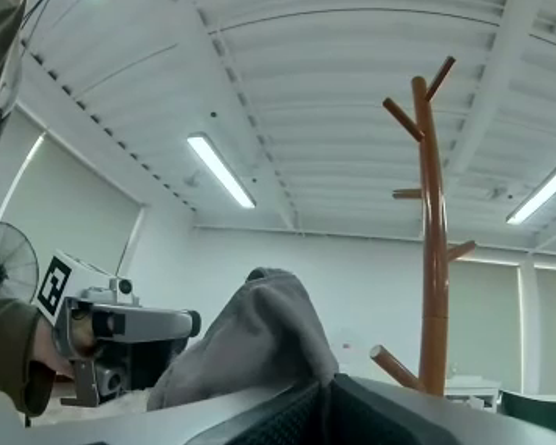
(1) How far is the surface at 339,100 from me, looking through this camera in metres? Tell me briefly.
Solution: About 1.81m from the camera.
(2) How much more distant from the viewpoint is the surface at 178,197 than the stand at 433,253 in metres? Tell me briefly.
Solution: 3.78m more distance.
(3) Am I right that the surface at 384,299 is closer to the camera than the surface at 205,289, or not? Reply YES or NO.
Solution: YES.
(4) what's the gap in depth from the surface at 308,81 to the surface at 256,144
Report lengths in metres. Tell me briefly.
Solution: About 0.69m.
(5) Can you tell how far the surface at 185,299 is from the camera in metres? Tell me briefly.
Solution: About 3.89m from the camera.
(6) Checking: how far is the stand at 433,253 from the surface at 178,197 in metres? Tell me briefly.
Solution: I get 4.26m.
